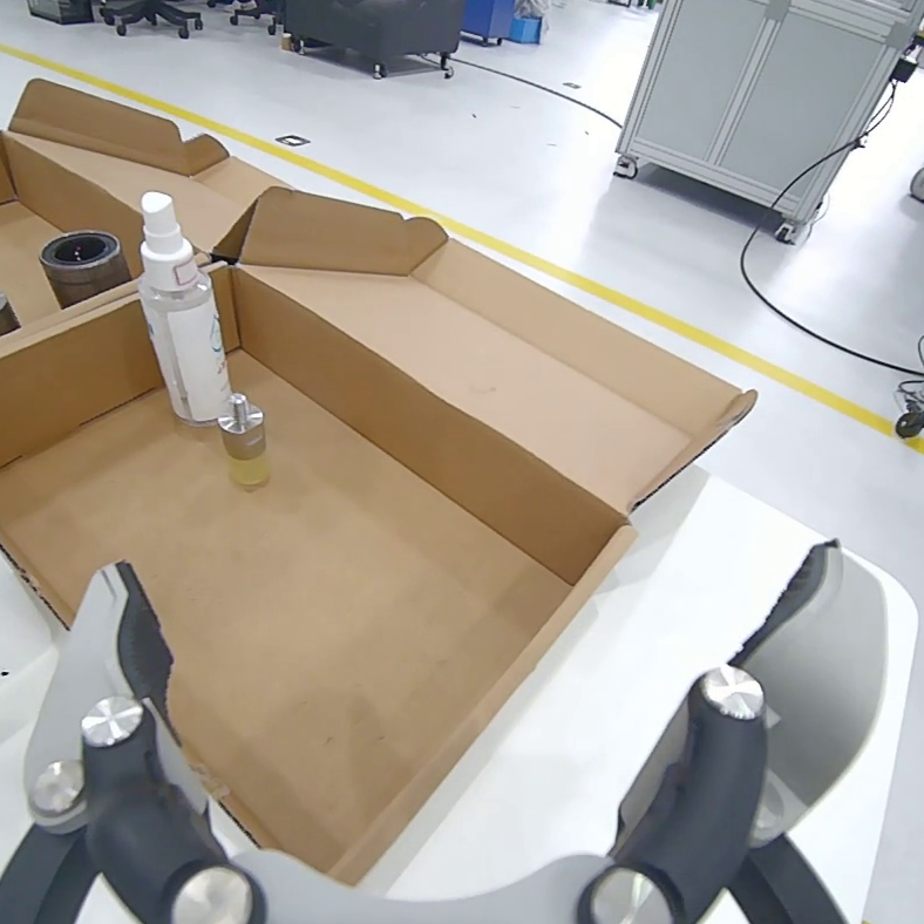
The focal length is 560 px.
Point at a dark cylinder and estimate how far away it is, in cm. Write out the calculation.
Location: (80, 265)
Edges: (47, 279), (120, 248)
Size in pixels = √((120 − 47)² + (279 − 248)²) = 79 px
True size ≈ 5.1 cm
Depth = focal length × true size / size in pixels = 560 × 5.1 / 79 = 36.2 cm
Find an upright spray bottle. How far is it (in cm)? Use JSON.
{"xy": [181, 317], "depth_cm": 31.6}
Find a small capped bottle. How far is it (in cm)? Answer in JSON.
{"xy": [243, 446], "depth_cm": 33.0}
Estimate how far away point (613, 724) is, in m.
0.304
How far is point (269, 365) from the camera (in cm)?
42.3
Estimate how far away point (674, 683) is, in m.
0.324
